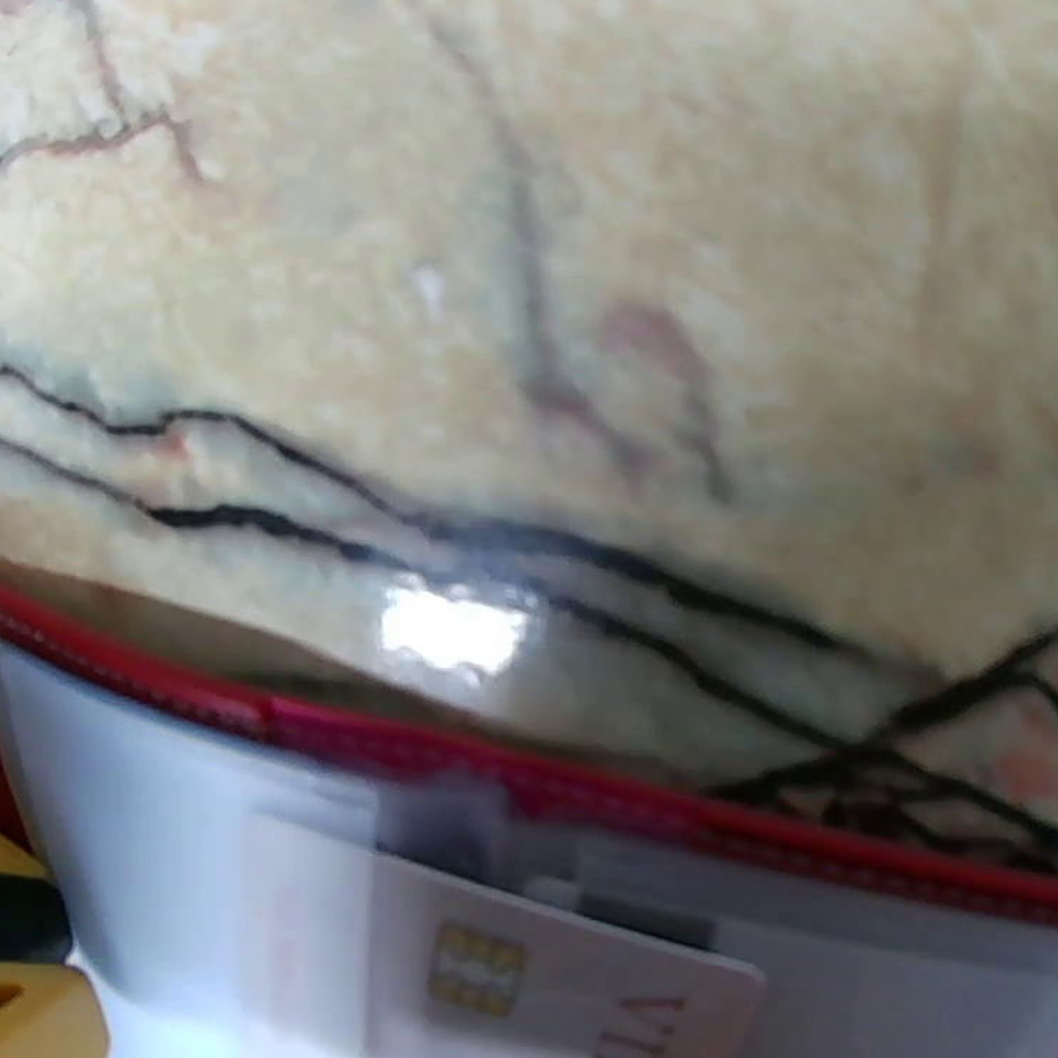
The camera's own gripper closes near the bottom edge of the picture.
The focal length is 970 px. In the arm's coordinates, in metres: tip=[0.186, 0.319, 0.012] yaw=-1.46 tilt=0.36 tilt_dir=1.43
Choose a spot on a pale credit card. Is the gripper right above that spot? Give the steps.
Pale credit card: pixel (566, 1002)
Spot straight below the gripper: (543, 1041)
Gap right in the picture ~ 0.002 m
Gap up in the picture ~ 0.007 m
Picture right, in the arm's axes = (cos(yaw), sin(yaw)) = (cos(-1.46), sin(-1.46)) = (0.111, -0.994)
Picture up, in the arm's axes = (-sin(yaw), cos(yaw)) = (0.994, 0.111)
Move = gap right * picture right + gap up * picture up = 0.002 * (0.111, -0.994) + 0.007 * (0.994, 0.111) = (0.007, -0.001) m
New position = tip + move = (0.186, 0.319) + (0.007, -0.001) = (0.193, 0.318) m
Distance to move = sqrt(0.007**2 + (-0.001)**2) = 0.007 m
Lined up (within 0.02 m)? 0.007 < 0.02, so yes
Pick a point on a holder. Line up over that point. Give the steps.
Holder: pixel (836, 849)
Spot straight below the gripper: (543, 1041)
Gap right in the picture ~ 0.024 m
Gap up in the picture ~ 0.027 m
Picture right, in the arm's axes = (cos(yaw), sin(yaw)) = (cos(-1.46), sin(-1.46)) = (0.111, -0.994)
Picture up, in the arm's axes = (-sin(yaw), cos(yaw)) = (0.994, 0.111)
Move = gap right * picture right + gap up * picture up = 0.024 * (0.111, -0.994) + 0.027 * (0.994, 0.111) = (0.030, -0.021) m
New position = tip + move = (0.186, 0.319) + (0.030, -0.021) = (0.216, 0.298) m
Distance to move = sqrt(0.030**2 + (-0.021)**2) = 0.037 m
Already lined up (within 0.02 m)? 0.037 >= 0.02, so no
